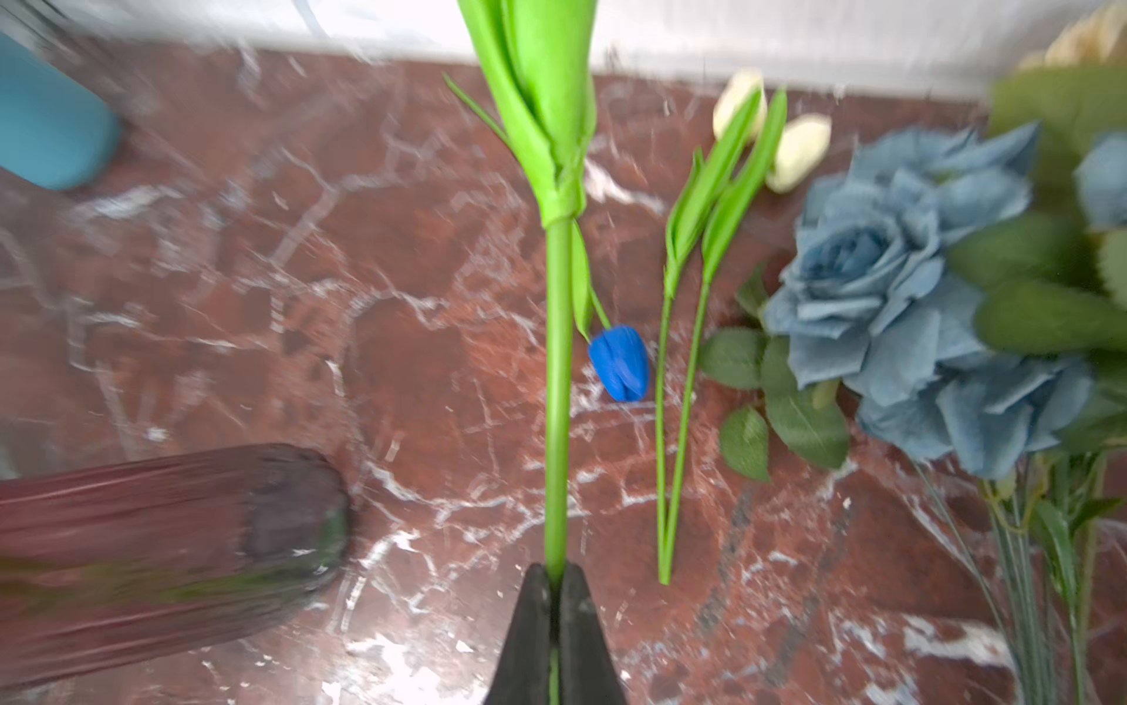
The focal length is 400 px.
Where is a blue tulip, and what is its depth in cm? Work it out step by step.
Location: (619, 362)
Endpoints: (596, 374), (647, 354)
Size in the image = √((647 - 596)² + (374 - 354)²) = 55 px
Real size ≈ 3.4 cm
Depth = focal length · real size / size in the image = 400 · 3.4 / 55 = 24.7 cm
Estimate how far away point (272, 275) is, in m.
0.334
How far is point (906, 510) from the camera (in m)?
0.230
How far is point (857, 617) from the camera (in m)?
0.221
